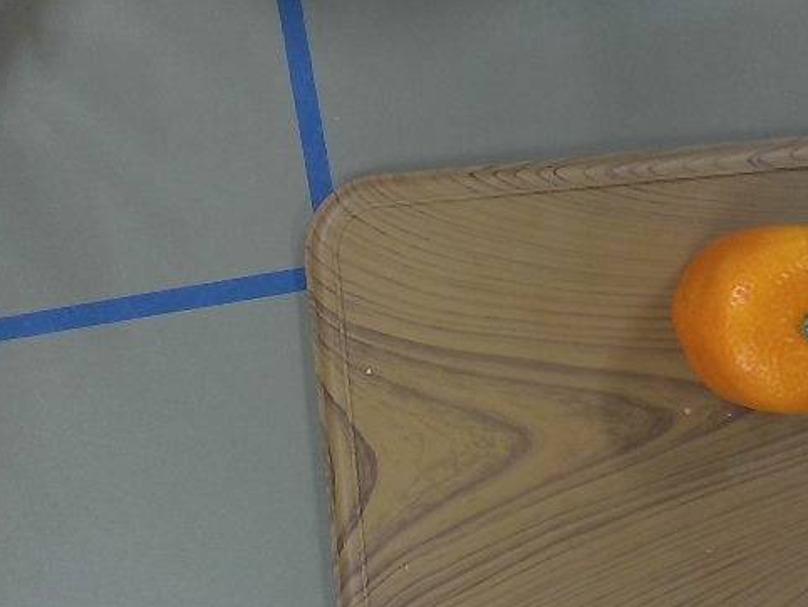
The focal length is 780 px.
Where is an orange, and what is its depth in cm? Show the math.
Pixel: (783, 312)
Edge pixels: (782, 227), (782, 411)
Apparent size = 411 - 227 = 184 px
Real size ≈ 6.7 cm
Distance from the camera = focal length × real size / apparent size = 780 × 6.7 / 184 = 28.4 cm
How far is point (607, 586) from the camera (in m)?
0.328
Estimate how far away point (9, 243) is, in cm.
34.0
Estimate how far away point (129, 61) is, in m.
0.339
